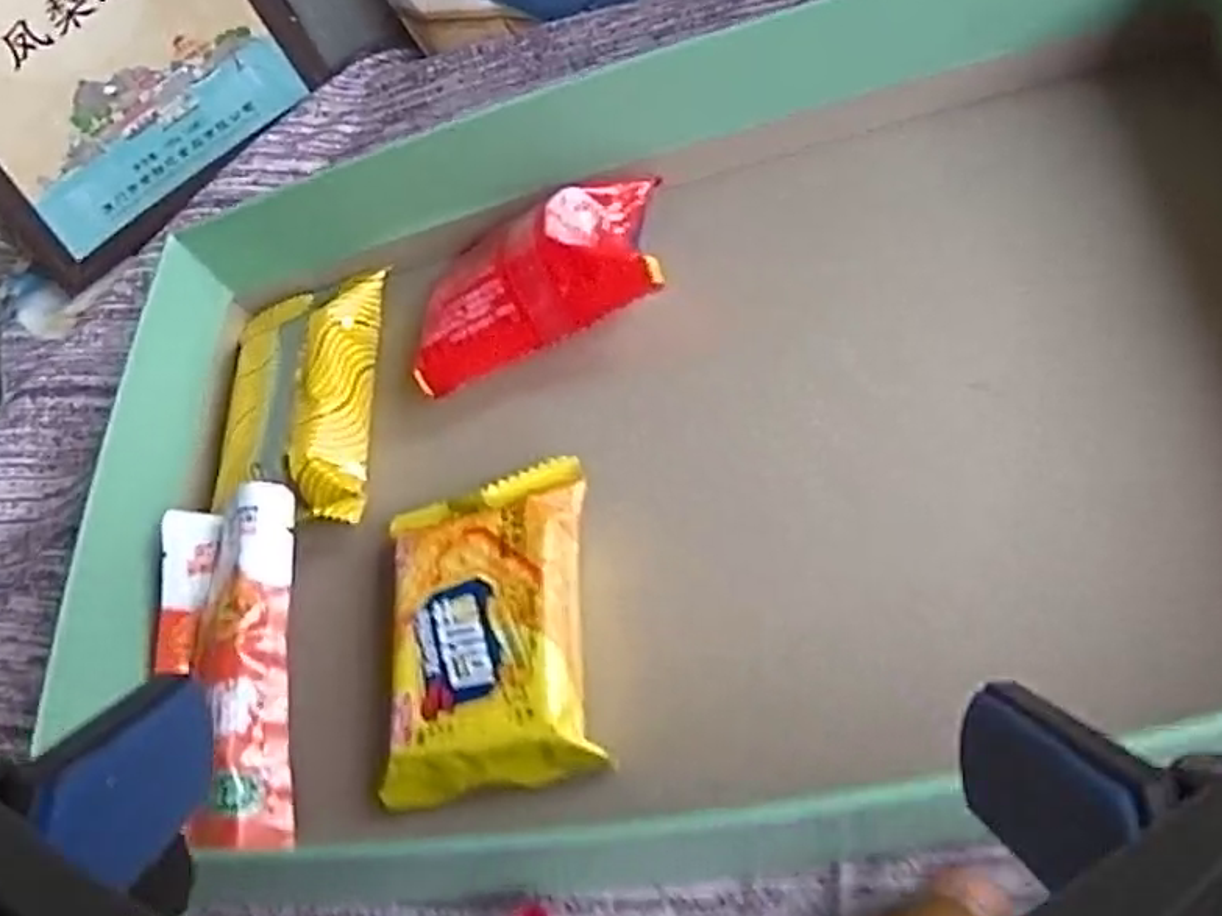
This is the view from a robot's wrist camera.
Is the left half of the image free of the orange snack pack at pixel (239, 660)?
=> No.
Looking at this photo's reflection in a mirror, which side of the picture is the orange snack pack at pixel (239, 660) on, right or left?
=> Right.
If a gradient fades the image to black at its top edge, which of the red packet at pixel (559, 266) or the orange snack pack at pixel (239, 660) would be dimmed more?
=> The red packet.
